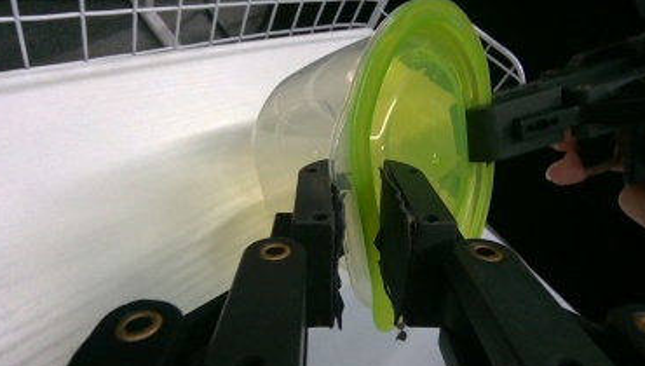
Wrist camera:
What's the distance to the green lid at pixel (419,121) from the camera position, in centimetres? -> 15.4 cm
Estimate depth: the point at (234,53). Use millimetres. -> 246 mm
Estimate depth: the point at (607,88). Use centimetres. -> 14.6 cm
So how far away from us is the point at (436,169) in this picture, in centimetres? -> 16.2 cm
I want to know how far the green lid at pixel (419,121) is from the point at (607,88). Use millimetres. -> 73 mm
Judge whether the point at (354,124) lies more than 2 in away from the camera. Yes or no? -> yes
